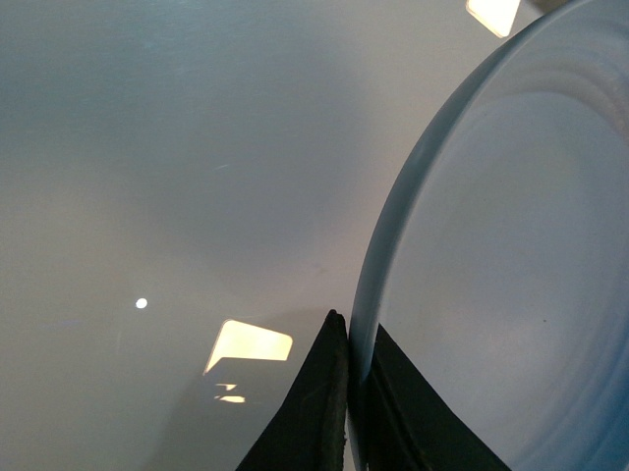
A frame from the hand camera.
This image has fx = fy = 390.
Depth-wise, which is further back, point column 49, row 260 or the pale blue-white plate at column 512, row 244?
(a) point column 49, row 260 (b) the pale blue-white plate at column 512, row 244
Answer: a
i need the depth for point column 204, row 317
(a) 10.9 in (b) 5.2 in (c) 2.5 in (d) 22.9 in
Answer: a
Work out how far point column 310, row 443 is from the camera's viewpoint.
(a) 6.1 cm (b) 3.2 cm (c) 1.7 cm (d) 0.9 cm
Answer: a
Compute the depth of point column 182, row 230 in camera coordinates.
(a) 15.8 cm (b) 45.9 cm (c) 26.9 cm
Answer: c
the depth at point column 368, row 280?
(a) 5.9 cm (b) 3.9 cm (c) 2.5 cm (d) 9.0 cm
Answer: d
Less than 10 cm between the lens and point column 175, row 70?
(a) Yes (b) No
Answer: b
